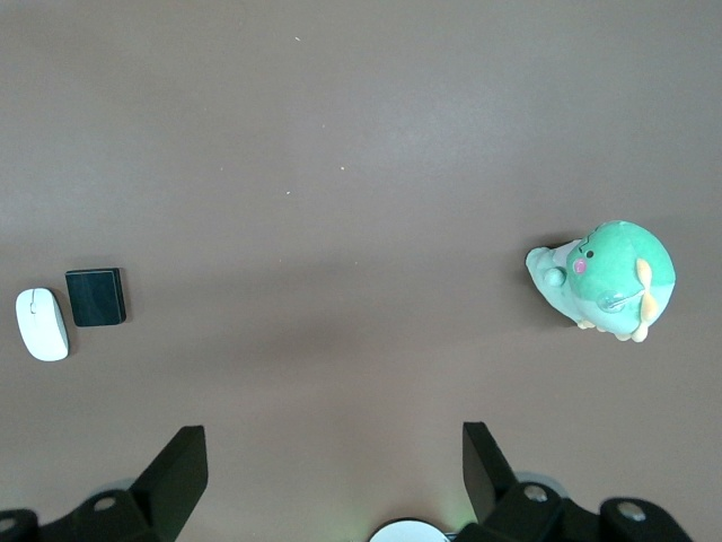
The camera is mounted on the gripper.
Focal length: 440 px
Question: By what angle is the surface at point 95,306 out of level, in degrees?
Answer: 1

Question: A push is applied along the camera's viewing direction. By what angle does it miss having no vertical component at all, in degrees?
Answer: 79

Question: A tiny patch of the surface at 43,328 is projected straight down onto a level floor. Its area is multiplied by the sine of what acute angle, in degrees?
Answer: 81

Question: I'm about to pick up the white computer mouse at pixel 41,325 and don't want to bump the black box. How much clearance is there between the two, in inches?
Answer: 0.7

